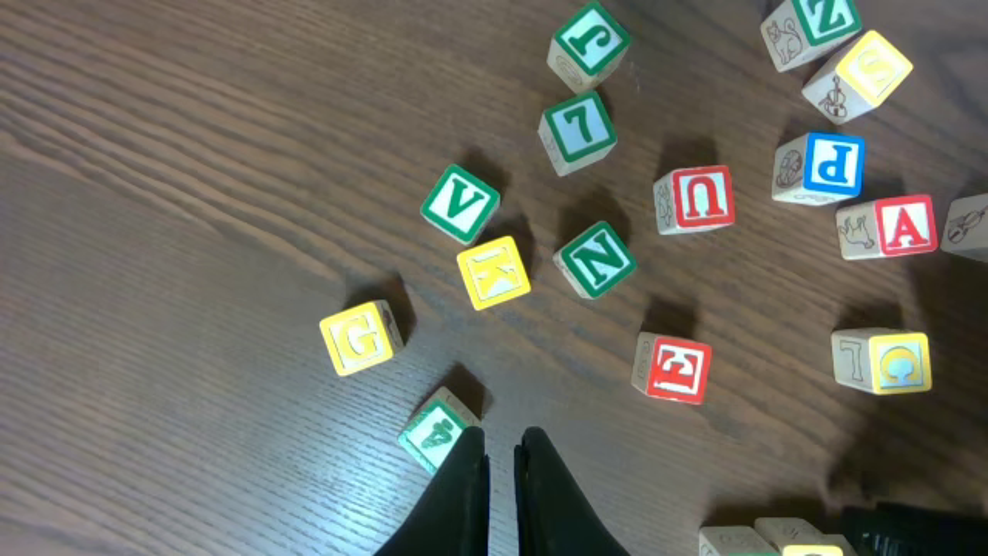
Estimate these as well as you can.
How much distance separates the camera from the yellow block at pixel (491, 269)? 25.0 centimetres
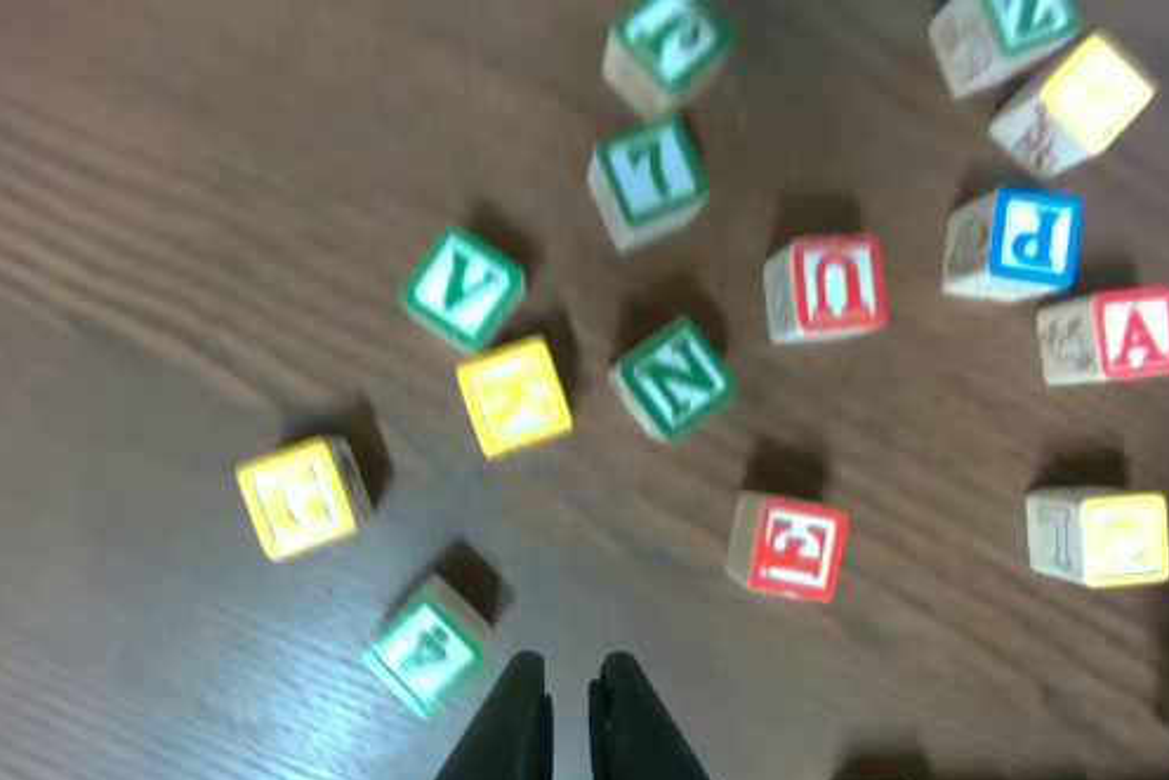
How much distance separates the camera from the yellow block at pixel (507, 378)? 24.4 centimetres
